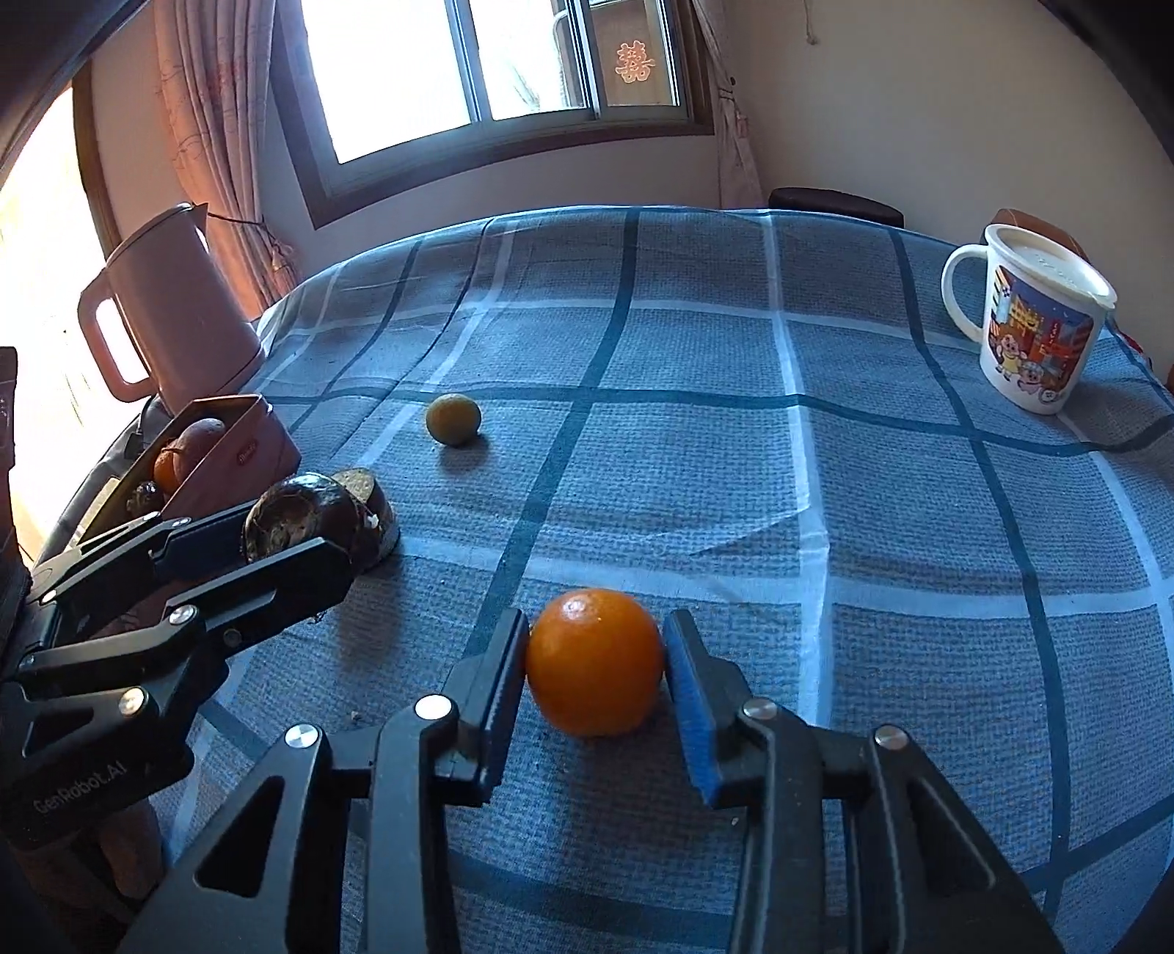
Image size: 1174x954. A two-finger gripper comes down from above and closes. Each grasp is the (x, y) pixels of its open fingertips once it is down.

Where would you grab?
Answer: [[392, 462], [520, 396]]

